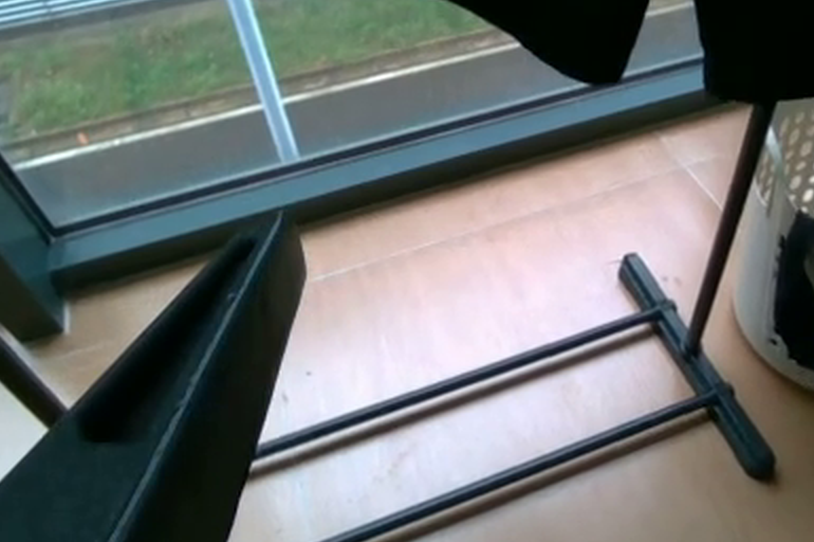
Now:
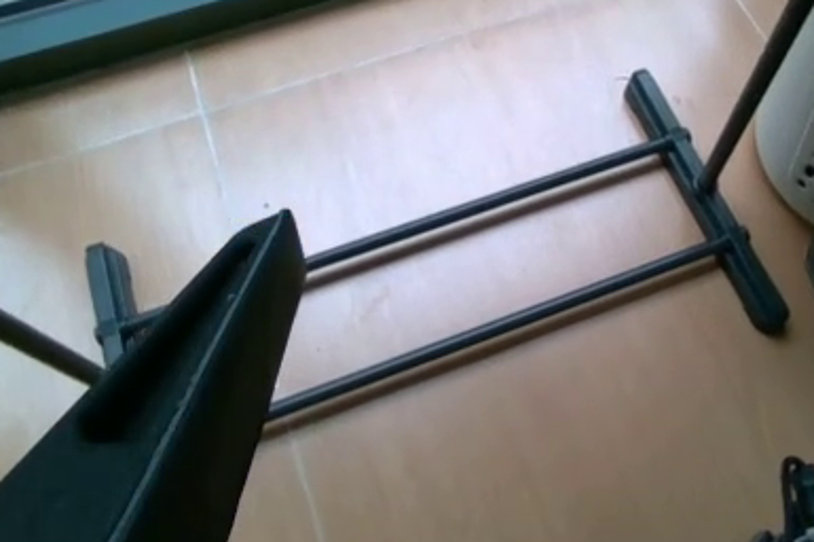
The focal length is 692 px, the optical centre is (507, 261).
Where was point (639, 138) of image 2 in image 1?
[632, 310]
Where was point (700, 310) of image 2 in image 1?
[695, 459]
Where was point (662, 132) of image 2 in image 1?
[651, 304]
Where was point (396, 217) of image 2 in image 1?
[421, 381]
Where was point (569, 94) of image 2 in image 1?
[570, 275]
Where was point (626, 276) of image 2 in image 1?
[625, 428]
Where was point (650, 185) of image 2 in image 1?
[644, 350]
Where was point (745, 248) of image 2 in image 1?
[730, 402]
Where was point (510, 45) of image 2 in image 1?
[519, 237]
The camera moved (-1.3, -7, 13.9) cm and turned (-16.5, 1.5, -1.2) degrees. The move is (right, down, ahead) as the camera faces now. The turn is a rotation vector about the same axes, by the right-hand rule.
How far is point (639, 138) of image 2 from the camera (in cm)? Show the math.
Match in image 1: (632, 310)
Lens distortion: small
With the camera's turn undone = (632, 310) rotated by (16.5, -1.5, 1.2) degrees = (617, 111)
Parallax in y = 111 - 138 = -27 px
Pixels from centre = 111 - 261 = -150 px
Depth = (focal length · move down - pixels from centre · move ahead) / parallax = (692 · (-7) - (-150) · 13.9) / (-27) = (-4844 - (-2085)) / (-27) = -2759 / (-27) = 102.2 cm
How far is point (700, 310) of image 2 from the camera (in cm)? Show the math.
Match in image 1: (695, 459)
Lens distortion: small
With the camera's turn undone = (695, 459) rotated by (16.5, -1.5, 1.2) degrees = (667, 257)
Parallax in y = 257 - 310 = -53 px
Pixels from centre = 257 - 261 = -4 px
Depth = (focal length · move down - pixels from centre · move ahead) / parallax = (692 · (-7) - (-4) · 13.9) / (-53) = (-4844 - (-55.6)) / (-53) = -4788.4 / (-53) = 90.3 cm
